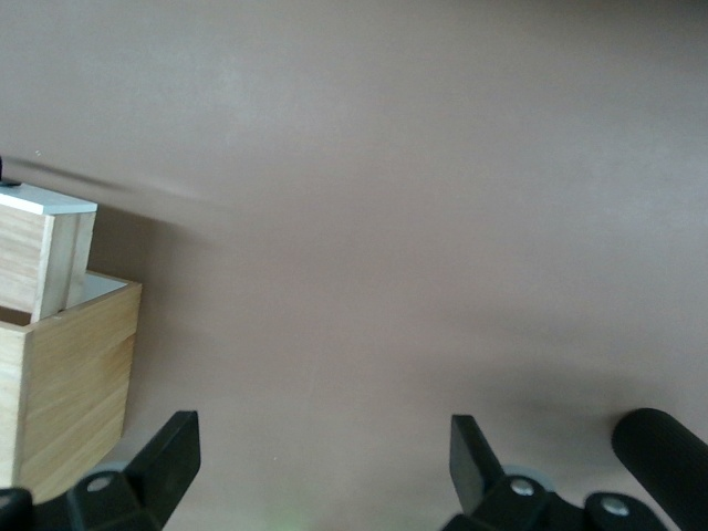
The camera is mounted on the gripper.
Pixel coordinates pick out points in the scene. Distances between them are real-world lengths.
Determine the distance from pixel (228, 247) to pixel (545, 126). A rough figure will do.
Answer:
437 mm.
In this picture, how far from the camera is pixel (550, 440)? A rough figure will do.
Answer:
614 mm.
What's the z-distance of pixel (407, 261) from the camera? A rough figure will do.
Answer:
571 mm.
